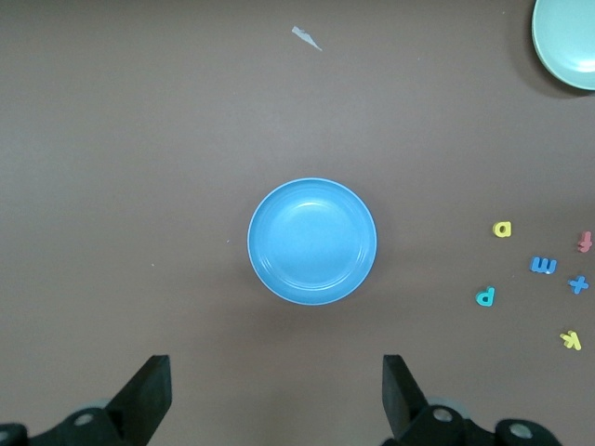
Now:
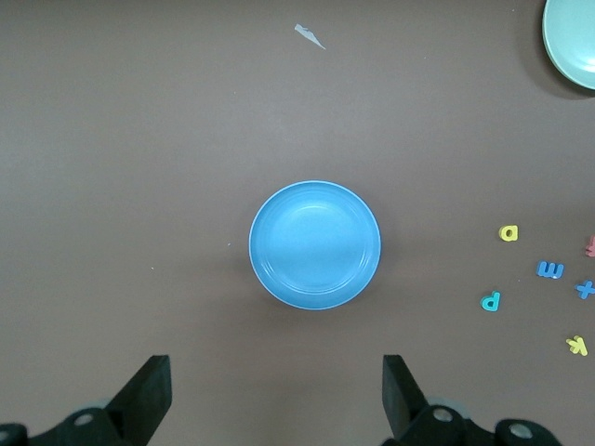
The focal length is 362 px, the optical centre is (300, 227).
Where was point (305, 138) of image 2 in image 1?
[302, 137]
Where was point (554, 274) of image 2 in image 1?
[547, 269]
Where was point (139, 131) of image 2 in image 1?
[141, 130]
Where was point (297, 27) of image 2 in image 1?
[294, 29]
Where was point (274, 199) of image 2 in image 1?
[272, 196]
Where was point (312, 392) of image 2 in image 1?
[310, 387]
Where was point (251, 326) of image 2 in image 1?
[250, 322]
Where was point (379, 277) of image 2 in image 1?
[376, 273]
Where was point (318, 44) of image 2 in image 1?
[315, 45]
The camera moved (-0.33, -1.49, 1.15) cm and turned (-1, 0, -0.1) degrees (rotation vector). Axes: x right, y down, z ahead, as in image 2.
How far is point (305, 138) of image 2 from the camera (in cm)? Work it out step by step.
In image 1: (302, 137)
Lens distortion: small
Corrected for the turn = (302, 137) rotated by (1, 0, 0.1) degrees = (302, 130)
Disparity in y = 130 - 138 = -8 px, too small to triangulate
Depth ~ 54.2 cm
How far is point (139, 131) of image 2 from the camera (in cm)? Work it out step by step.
In image 1: (141, 130)
Lens distortion: small
Corrected for the turn = (141, 130) rotated by (1, 0, 0.1) degrees = (140, 123)
Disparity in y = 123 - 131 = -8 px, too small to triangulate
Depth ~ 54.5 cm
